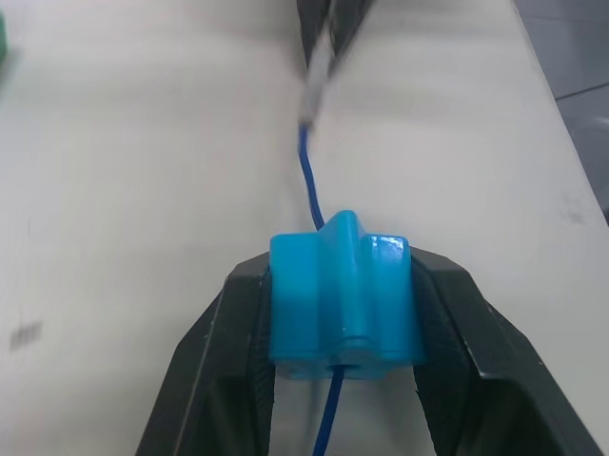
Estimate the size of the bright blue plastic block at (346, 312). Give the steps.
Actual size ≈ 3.7 cm
Edges: (346, 211), (346, 376)
Size in the image = 376 − 211 = 165 px
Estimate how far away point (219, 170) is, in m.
0.115
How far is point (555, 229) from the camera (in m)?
0.111
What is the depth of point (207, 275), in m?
0.100
